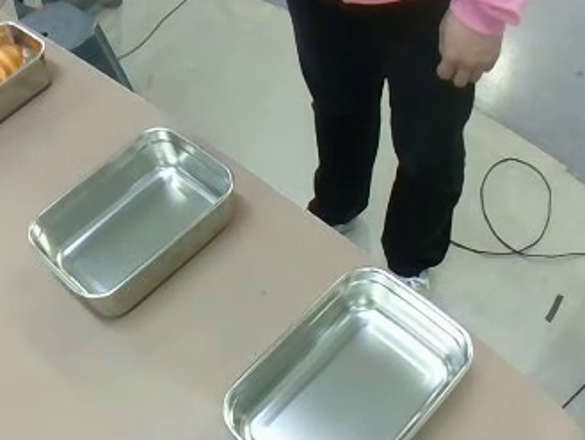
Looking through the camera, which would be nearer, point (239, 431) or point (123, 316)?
point (239, 431)

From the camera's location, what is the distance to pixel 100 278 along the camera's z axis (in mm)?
604

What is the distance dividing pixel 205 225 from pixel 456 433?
0.288 meters

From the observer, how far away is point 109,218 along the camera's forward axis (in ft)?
2.112

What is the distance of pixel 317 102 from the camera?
52.36 inches

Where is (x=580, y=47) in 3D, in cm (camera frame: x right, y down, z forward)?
(104.3, -63.6, 211.4)

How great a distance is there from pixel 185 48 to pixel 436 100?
52.05 inches

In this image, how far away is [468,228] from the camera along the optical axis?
167.8 cm

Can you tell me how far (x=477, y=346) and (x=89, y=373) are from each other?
0.348 m

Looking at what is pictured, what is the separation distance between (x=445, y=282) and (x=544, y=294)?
0.264m

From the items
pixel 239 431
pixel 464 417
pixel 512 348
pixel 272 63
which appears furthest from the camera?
pixel 272 63

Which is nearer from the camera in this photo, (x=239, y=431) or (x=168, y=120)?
(x=239, y=431)

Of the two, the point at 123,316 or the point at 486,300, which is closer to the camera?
the point at 123,316

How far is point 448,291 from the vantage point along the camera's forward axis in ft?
5.154

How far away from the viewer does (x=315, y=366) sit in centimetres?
53.2

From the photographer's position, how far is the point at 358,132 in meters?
1.370

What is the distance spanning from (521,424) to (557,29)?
2046 millimetres

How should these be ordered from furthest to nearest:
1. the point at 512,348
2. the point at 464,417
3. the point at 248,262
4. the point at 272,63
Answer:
the point at 272,63 > the point at 512,348 > the point at 248,262 > the point at 464,417

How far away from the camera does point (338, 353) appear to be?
0.545 m

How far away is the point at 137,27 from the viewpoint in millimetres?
2263

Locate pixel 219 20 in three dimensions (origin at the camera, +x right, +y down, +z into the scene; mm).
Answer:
(-246, -729, 2265)

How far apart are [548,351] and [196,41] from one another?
1521 mm

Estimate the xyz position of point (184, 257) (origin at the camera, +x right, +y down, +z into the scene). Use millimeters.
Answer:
(-101, 34, 593)
